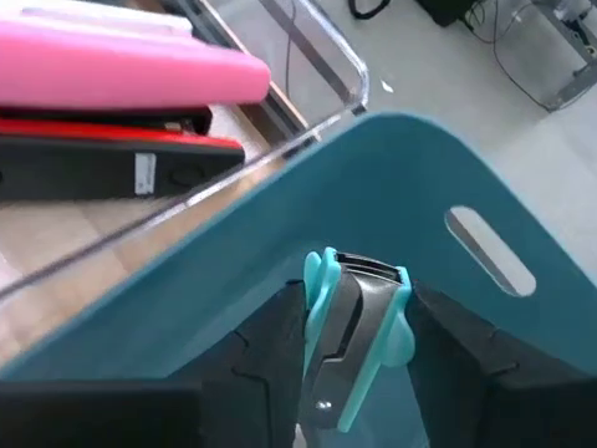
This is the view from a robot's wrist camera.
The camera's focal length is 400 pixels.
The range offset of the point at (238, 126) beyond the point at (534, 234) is 0.10 m.
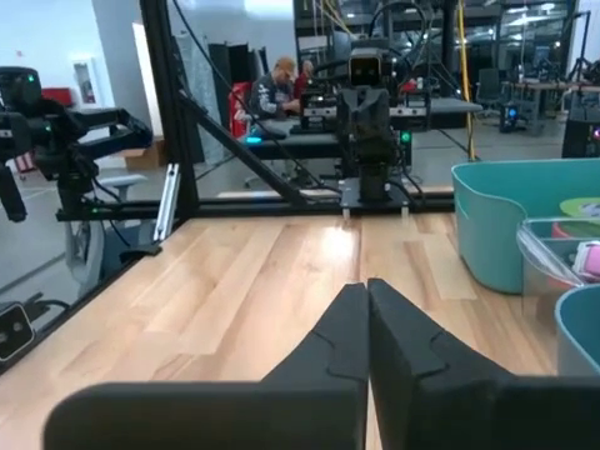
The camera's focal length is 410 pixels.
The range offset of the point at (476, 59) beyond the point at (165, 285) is 4.69 m.
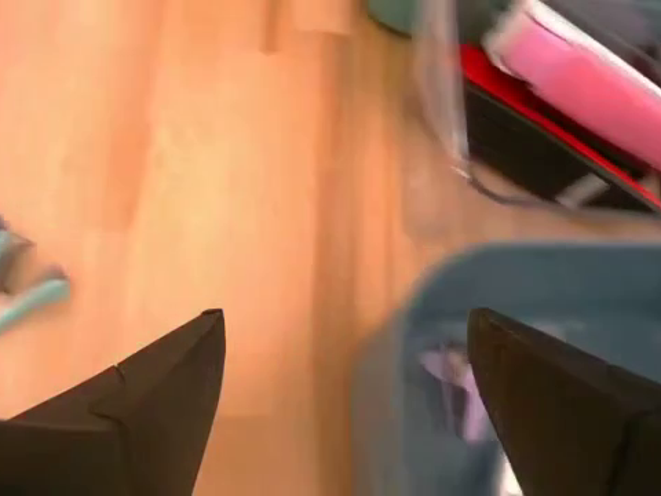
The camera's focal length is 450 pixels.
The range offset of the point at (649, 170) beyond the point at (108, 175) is 0.05 m.
